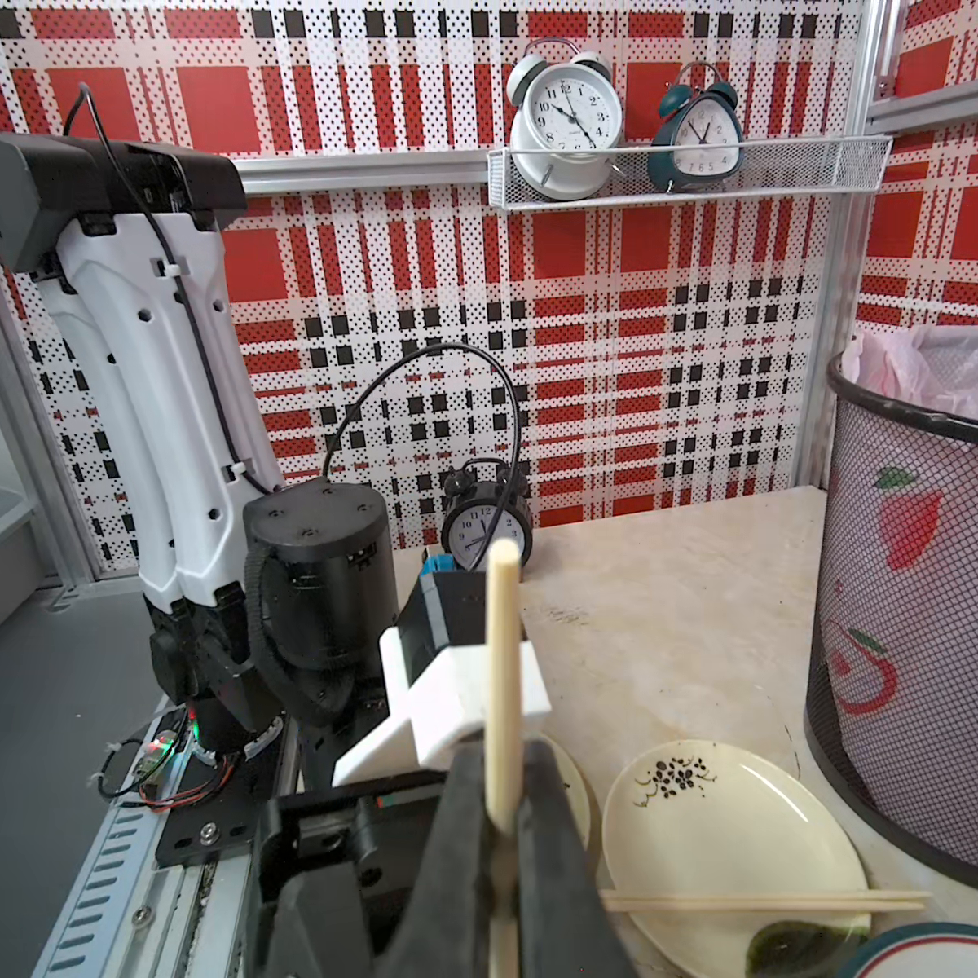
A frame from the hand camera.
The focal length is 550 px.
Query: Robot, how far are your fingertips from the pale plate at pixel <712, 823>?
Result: 36 cm from the fingertips.
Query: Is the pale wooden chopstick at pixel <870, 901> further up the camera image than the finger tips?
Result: No.
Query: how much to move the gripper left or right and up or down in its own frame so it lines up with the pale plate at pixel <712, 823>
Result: In the gripper's own frame, pointing the fingers straight at the pale plate at pixel <712, 823> calls for a shift of 14 cm to the right and 27 cm down.
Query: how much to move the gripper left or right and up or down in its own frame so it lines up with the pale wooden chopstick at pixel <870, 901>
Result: Go 21 cm to the right and 25 cm down.
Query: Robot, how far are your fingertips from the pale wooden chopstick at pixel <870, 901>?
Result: 35 cm from the fingertips.
